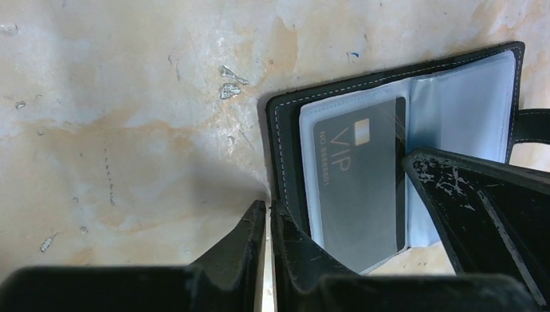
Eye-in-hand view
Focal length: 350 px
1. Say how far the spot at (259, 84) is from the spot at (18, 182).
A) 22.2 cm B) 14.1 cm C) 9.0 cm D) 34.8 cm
C) 9.0 cm
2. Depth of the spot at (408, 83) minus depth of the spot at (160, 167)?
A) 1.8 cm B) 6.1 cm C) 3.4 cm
C) 3.4 cm
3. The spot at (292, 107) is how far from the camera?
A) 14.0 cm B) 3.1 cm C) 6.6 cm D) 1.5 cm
A) 14.0 cm
